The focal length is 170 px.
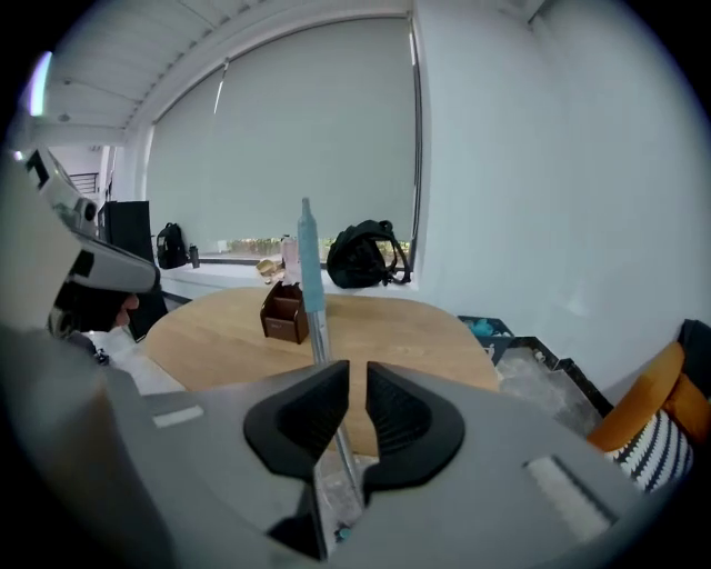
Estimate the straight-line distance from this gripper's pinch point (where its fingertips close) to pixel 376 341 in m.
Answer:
0.30

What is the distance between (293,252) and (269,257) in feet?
1.63

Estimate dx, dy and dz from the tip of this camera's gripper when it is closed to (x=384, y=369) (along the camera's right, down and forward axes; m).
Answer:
(0.023, 0.001, -0.011)

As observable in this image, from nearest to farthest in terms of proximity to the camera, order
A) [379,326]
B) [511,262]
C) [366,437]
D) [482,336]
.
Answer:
[366,437] < [379,326] < [482,336] < [511,262]

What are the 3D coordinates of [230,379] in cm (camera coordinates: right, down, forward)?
(-24.2, 18.6, 24.5)

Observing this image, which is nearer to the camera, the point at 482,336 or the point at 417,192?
the point at 482,336

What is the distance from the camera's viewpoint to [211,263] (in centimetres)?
136.9

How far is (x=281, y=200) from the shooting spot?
3.401ft

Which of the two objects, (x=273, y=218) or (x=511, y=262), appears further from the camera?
(x=273, y=218)

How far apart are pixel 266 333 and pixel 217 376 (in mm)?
150

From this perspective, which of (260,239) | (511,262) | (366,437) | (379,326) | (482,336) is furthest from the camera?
(260,239)

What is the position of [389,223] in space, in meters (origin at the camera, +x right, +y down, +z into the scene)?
(0.163, -0.302, 0.845)

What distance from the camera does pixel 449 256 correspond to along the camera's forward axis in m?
0.78

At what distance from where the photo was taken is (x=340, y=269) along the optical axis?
34.03 inches

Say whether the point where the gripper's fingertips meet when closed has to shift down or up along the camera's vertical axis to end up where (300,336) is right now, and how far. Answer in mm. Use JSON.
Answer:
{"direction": "down", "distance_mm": 74}

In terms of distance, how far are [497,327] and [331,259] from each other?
942mm

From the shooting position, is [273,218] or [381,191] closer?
[381,191]

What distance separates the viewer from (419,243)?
0.95 m

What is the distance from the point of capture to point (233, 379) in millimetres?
246

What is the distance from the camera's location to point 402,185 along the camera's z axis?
0.93 meters

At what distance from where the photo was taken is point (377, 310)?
0.53 metres

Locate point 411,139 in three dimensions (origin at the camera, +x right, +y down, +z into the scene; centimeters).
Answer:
(32.5, -86.8, 81.7)

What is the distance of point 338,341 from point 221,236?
4.924 feet

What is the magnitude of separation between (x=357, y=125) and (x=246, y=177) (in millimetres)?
881

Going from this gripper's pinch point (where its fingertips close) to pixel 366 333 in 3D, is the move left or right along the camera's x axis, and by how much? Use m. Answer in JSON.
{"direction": "right", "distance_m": 0.027}

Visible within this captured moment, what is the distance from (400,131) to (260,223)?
45.02 inches

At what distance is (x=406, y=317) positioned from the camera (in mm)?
490
